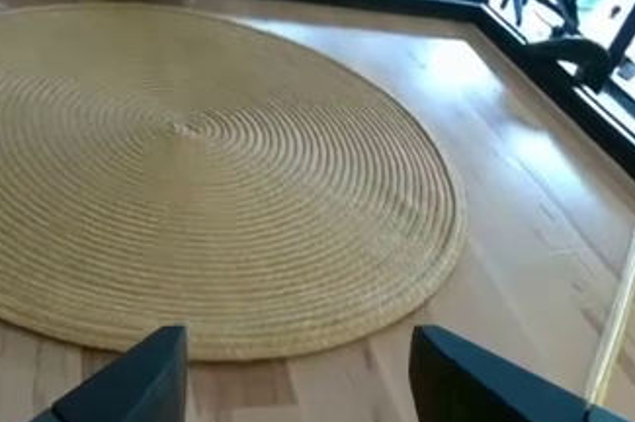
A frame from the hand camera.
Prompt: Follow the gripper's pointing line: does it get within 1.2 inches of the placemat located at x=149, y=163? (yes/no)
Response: no

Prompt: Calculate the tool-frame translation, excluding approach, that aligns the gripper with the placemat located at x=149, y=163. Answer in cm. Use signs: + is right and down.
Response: (-6.5, 2.6)

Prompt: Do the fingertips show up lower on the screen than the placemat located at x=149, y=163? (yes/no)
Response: yes

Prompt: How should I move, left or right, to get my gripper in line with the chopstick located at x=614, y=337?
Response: right

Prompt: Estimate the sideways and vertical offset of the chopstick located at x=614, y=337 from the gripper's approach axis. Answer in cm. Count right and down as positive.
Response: (17.7, 10.3)

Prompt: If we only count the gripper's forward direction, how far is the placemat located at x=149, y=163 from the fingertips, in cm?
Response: 24.6

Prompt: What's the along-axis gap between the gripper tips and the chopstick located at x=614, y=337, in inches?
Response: 7.6

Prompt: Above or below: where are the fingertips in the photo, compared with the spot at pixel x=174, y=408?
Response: above

